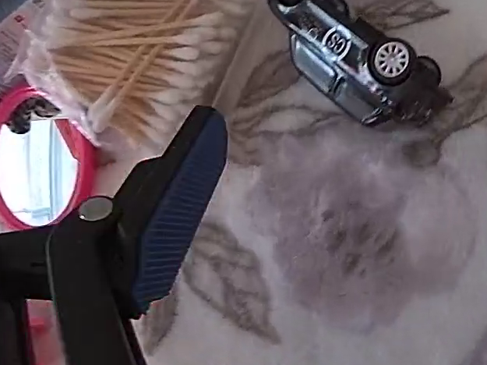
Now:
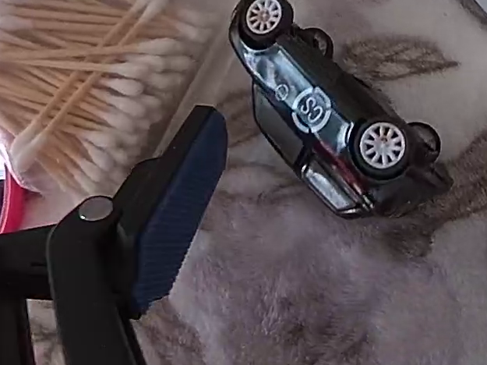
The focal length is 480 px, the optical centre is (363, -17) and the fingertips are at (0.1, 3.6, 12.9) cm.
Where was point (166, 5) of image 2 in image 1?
out of view
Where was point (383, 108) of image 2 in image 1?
[391, 37]
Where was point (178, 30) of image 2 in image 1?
[223, 8]
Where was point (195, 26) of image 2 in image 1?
[237, 3]
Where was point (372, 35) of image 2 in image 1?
out of view
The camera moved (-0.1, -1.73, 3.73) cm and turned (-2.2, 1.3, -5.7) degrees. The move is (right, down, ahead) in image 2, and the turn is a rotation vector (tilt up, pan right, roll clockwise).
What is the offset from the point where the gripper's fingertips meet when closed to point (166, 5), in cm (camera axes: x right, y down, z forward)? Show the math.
In image 1: out of view, so can't triangulate
Depth by eye ~ 13.8 cm
Right of the camera ~ -6.0 cm
Down from the camera ~ 0.7 cm
From the fingertips = (right, down, depth) - fingertips = (-6.0, 0.7, 13.8) - (0.1, 3.6, 12.9) = (-6.1, -2.9, 0.9) cm
Between the fingers? no
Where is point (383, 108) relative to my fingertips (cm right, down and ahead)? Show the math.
In image 1: (391, 37)
Lens distortion: small
Corrected for the turn = (391, 37) rotated by (2.2, -1.3, 5.7) degrees = (375, 20)
Parallax in y = 20 - 108 = -88 px
Pixels from centre = 20 - (-17) = 37 px
Depth = (focal length * move down - pixels from centre * move ahead) / parallax = (480 * (-1.73) - 37 * 3.73) / (-88) = (-830.4 - 138.01) / (-88) = -968.41 / (-88) = 11.0 cm
Right of the camera = (x - centre x) * depth / focal length = (383 - 363) * 11.0 / 480 = 0.5 cm
Down from the camera = (y - centre y) * depth / focal length = (108 - (-17)) * 11.0 / 480 = 2.9 cm
From the fingertips = (right, down, depth) - fingertips = (0.5, 2.9, 11.0) - (0.1, 3.6, 12.9) = (0.4, -0.7, -1.9) cm
Between the fingers? maybe
